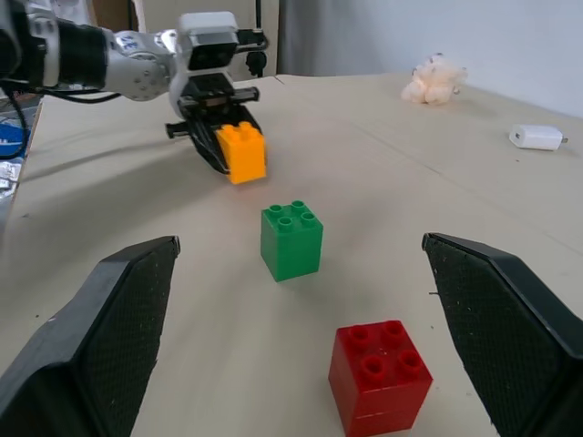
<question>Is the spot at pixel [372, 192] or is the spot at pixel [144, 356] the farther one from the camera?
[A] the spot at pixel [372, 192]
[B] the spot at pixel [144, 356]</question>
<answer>[A] the spot at pixel [372, 192]</answer>
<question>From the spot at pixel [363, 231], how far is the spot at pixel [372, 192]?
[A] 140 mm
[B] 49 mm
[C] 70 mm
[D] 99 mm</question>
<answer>[C] 70 mm</answer>
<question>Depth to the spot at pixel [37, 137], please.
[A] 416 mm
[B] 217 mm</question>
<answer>[A] 416 mm</answer>
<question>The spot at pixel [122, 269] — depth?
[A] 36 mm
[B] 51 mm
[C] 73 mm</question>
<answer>[C] 73 mm</answer>
